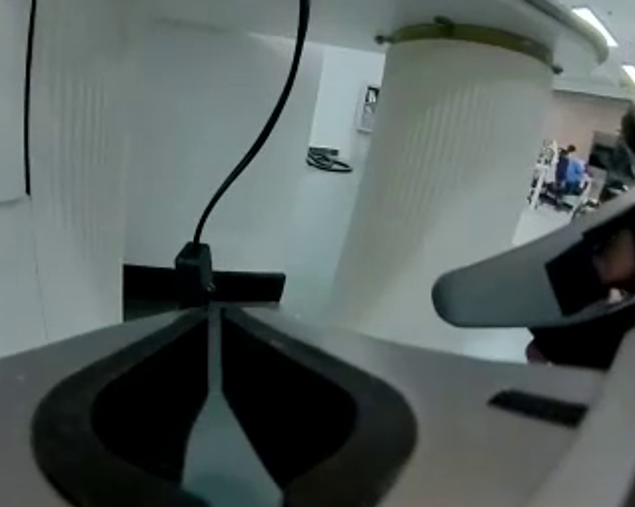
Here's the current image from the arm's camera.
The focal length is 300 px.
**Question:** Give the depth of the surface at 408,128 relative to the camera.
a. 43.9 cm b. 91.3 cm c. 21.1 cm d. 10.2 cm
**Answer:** a. 43.9 cm

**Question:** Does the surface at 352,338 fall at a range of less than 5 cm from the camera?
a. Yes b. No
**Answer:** b. No

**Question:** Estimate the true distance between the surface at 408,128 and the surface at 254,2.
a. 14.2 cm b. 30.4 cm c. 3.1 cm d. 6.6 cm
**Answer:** b. 30.4 cm

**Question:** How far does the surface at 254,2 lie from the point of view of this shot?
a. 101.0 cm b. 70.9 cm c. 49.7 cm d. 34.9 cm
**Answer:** d. 34.9 cm

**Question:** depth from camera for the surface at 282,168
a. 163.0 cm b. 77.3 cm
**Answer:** b. 77.3 cm

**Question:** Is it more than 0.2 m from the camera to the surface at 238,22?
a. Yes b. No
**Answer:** a. Yes

